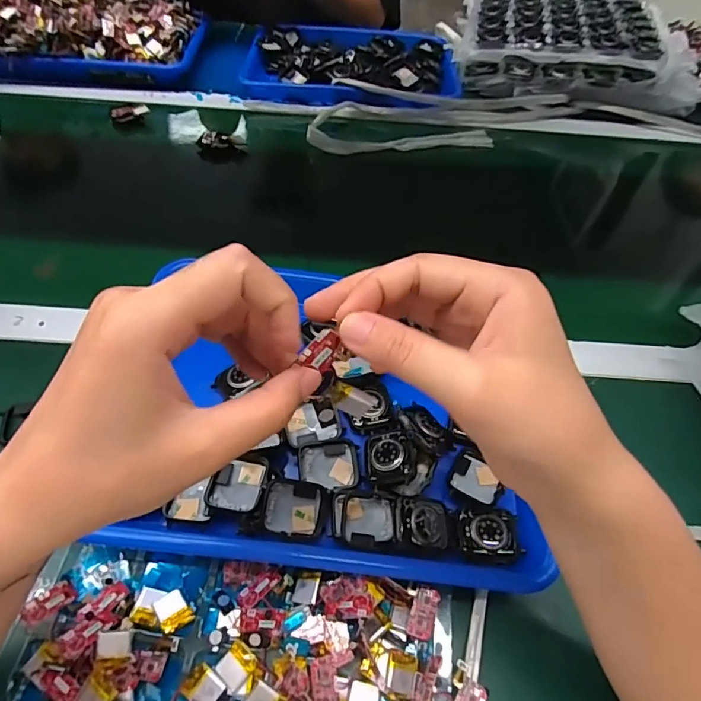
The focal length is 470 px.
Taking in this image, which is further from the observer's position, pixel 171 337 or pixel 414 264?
pixel 414 264

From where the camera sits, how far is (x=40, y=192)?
54.64 inches

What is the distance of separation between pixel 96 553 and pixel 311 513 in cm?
14.9

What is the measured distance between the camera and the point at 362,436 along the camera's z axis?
355 millimetres

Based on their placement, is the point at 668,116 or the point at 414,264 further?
the point at 668,116

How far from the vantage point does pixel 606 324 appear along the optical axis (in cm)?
54.8

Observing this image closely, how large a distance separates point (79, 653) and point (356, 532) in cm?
17.2

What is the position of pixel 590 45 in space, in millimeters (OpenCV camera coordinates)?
(347, -441, 684)

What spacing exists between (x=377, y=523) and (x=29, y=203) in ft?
5.033

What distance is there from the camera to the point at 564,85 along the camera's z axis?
701 mm

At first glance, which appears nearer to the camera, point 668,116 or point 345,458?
point 345,458

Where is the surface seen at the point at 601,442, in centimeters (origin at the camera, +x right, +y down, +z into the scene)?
(9.3, 3.4, 17.5)

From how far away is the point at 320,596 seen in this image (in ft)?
0.958

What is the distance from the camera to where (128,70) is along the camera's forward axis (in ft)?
2.281

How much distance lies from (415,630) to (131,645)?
0.168 m

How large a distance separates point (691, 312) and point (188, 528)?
0.456 meters

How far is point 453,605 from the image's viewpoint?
311 millimetres

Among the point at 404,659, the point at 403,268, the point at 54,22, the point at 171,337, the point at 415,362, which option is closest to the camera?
the point at 171,337

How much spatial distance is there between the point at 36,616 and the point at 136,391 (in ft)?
0.759

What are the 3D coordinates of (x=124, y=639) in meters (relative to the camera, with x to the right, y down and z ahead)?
(-0.132, 0.169, 0.277)

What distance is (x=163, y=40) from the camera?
726 millimetres

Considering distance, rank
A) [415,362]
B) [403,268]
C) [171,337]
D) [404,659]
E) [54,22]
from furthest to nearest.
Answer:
[54,22], [404,659], [403,268], [415,362], [171,337]

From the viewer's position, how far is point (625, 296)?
58.6 cm
